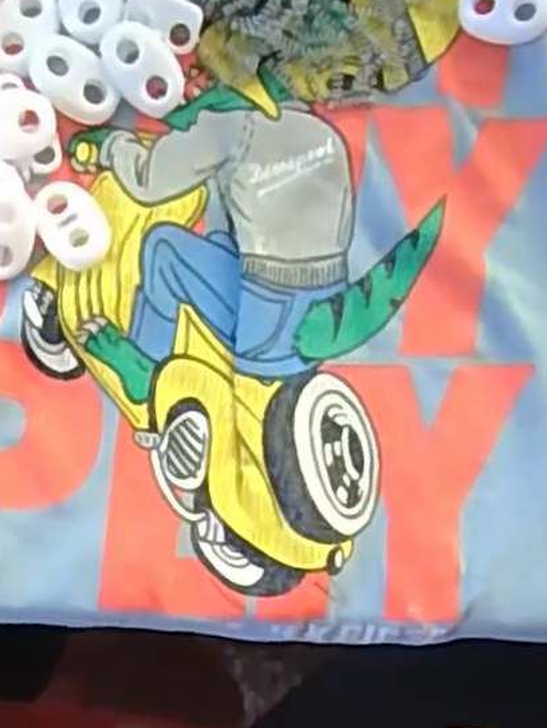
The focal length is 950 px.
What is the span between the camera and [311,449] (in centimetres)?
22.7

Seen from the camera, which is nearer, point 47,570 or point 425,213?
point 47,570

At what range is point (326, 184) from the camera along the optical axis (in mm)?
239

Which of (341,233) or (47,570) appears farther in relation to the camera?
(341,233)

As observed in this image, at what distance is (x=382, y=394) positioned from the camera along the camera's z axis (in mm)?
233

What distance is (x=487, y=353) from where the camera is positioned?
23.8 cm

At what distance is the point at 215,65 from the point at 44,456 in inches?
4.08

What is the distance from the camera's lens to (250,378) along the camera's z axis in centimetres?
22.9

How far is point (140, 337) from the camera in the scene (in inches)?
8.91

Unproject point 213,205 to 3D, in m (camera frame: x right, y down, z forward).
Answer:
(-0.015, -0.038, 0.236)

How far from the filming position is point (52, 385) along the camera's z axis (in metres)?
0.223

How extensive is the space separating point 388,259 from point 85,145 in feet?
0.258

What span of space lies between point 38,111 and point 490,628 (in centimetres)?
16.3

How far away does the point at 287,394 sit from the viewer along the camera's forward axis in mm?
229

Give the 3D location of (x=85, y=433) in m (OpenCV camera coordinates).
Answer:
(-0.045, 0.017, 0.223)

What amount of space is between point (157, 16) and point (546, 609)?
0.171 metres

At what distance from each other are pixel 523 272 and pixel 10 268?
0.409ft

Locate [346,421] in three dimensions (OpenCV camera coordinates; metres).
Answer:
(0.018, 0.014, 0.232)

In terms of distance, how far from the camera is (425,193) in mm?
240

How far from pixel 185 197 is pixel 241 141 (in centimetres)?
1.9
